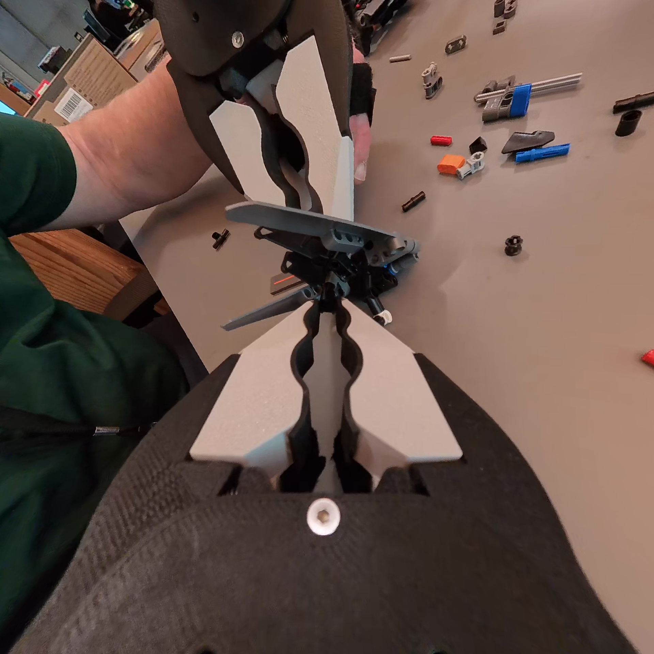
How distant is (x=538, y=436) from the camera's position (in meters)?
0.11

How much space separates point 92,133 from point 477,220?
1.238ft

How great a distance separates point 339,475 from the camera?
0.480 feet

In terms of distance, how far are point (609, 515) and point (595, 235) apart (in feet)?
0.39

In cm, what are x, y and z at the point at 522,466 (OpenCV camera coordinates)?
(4.4, 3.1, 6.2)

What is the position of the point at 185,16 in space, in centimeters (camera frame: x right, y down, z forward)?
(-6.6, -14.5, 12.8)

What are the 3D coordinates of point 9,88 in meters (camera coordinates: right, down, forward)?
(-3.711, -2.785, 3.202)

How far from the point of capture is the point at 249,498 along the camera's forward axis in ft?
0.17

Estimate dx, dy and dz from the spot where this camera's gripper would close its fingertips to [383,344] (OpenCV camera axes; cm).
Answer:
(2.0, 2.1, -5.4)

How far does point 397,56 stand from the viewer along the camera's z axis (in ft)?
0.85

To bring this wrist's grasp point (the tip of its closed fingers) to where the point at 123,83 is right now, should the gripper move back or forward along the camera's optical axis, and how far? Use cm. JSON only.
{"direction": "forward", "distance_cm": 47.1}

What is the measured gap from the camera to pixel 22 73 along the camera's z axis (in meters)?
4.15

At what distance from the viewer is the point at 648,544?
0.294ft

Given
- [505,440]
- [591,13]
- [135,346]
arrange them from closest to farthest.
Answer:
[505,440], [591,13], [135,346]

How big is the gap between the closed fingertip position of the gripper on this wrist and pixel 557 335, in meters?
0.11

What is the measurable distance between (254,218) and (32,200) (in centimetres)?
32.8

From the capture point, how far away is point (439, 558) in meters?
0.04

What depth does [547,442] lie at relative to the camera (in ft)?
0.36

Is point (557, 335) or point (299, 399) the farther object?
point (557, 335)

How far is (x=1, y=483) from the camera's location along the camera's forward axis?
169 mm

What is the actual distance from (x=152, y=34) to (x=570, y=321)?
2.17 m

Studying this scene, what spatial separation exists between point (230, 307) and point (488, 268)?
0.662 feet

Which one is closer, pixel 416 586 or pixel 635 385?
pixel 416 586

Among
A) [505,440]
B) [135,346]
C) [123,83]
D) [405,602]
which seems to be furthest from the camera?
[123,83]

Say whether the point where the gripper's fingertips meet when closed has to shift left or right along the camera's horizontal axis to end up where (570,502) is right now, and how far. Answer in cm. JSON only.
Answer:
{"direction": "right", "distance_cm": 9.0}

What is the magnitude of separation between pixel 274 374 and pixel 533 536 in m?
0.07

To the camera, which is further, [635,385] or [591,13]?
[591,13]
